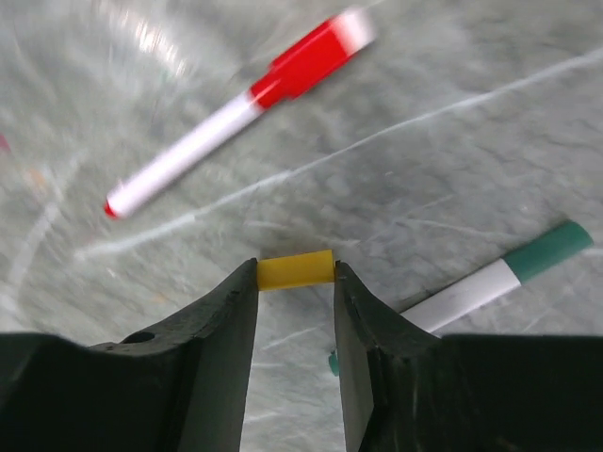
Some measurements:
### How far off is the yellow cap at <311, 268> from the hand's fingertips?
7 mm

